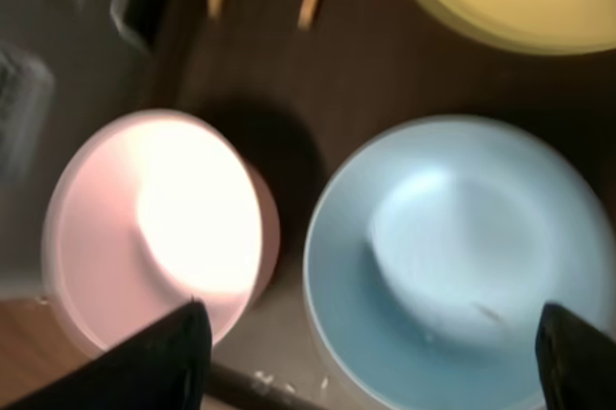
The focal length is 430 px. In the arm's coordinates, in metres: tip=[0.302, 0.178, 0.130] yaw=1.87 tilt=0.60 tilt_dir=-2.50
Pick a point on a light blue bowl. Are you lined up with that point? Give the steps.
Light blue bowl: pixel (461, 235)
Where the gripper would land if it went straight down: (425, 284)
Error right in the picture ≈ 0.018 m
Error up in the picture ≈ 0.025 m
Picture right, in the arm's axes = (cos(yaw), sin(yaw)) = (cos(1.87), sin(1.87)) = (-0.295, 0.956)
Picture up, in the arm's axes = (-sin(yaw), cos(yaw)) = (-0.956, -0.295)
Move = error right * picture right + error up * picture up = 0.018 * (-0.295, 0.956) + 0.025 * (-0.956, -0.295) = (-0.029, 0.010) m
Goal = tip + move = (0.302, 0.178) + (-0.029, 0.010) = (0.273, 0.188) m
Distance to move = sqrt((-0.029)^2 + 0.010^2) = 0.031 m
Lined up (within 0.02 m)? 0.031 >= 0.02, so no
